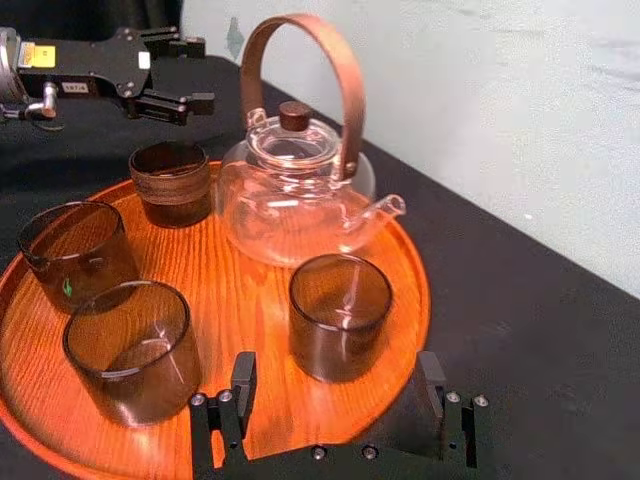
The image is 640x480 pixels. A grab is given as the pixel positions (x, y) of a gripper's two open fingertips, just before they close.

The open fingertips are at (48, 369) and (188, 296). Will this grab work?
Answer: Yes

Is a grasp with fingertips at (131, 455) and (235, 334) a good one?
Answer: No

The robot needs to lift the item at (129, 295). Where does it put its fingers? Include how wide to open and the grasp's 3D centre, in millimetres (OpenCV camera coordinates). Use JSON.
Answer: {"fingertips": [[59, 388], [210, 323]], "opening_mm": 88, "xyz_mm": [-109, 65, 236]}

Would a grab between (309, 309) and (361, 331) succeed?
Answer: No

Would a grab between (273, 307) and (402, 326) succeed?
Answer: Yes

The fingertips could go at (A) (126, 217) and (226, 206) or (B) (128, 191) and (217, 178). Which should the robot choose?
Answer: B

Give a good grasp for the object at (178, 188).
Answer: [[124, 192], [221, 179]]

